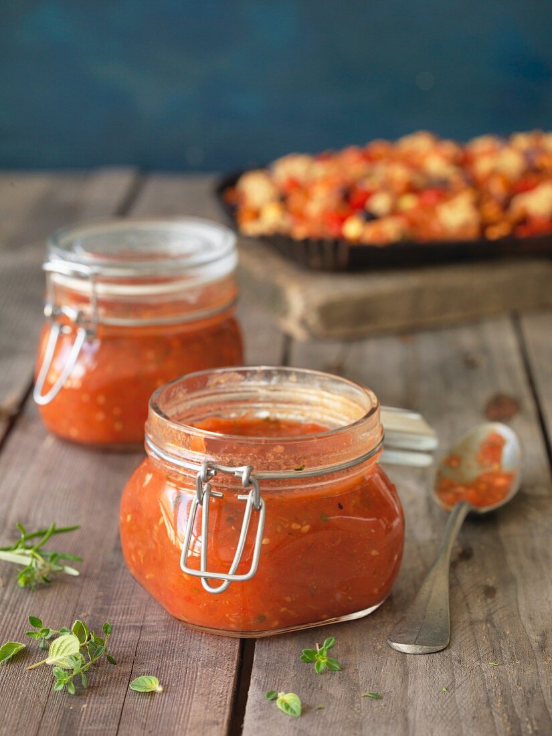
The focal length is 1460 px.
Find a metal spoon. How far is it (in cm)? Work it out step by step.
Position in the image: (433, 589)
Endpoints: (411, 654), (495, 421)
Size in pixels = sqrt((495 - 411)^2 + (654 - 421)^2) = 248 px
Actual size ≈ 10.1 cm
Distance from the camera = focal length * actual size / size in pixels = 1460 * 10.1 / 248 = 59.5 cm
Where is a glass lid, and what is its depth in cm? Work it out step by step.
Position in the image: (142, 248)
Endpoints: (48, 249), (235, 245)
Size in pixels = sqrt((235 - 48)^2 + (249 - 245)^2) = 187 px
Actual size ≈ 9.7 cm
Distance from the camera = focal length * actual size / size in pixels = 1460 * 9.7 / 187 = 75.7 cm
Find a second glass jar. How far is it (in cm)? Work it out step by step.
Position in the image: (132, 322)
Endpoints: (54, 432), (203, 220)
Size in pixels = sqrt((203 - 54)^2 + (432 - 220)^2) = 259 px
Actual size ≈ 12.9 cm
Distance from the camera = focal length * actual size / size in pixels = 1460 * 12.9 / 259 = 72.7 cm
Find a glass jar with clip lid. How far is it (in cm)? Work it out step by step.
Position in the image: (267, 500)
Endpoints: (122, 544), (433, 444)
Size in pixels = sqrt((433 - 122)^2 + (544 - 444)^2) = 327 px
Actual size ≈ 12.9 cm
Distance from the camera = focal length * actual size / size in pixels = 1460 * 12.9 / 327 = 57.6 cm
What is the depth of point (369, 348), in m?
0.91
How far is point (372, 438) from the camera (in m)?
0.59
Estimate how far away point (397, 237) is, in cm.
95.2
